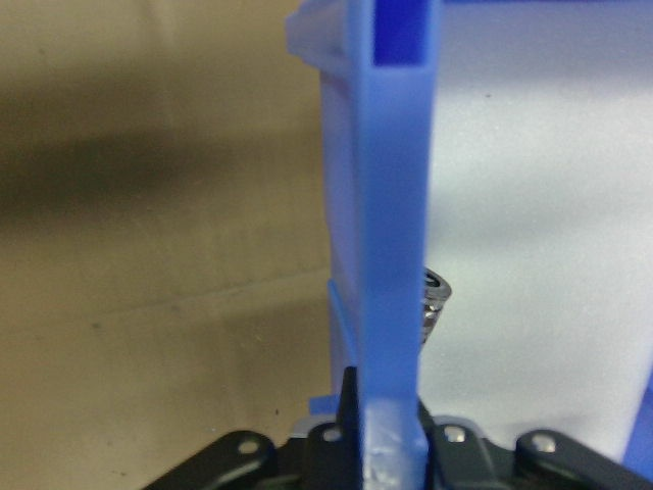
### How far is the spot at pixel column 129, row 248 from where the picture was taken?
About 34.2cm

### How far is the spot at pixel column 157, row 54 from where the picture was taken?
About 30.8cm

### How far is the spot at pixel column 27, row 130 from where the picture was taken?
About 30.1cm

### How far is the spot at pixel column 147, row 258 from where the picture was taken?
About 34.8cm

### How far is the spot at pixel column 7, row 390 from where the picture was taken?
About 35.0cm

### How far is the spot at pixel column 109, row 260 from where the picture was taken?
About 34.1cm

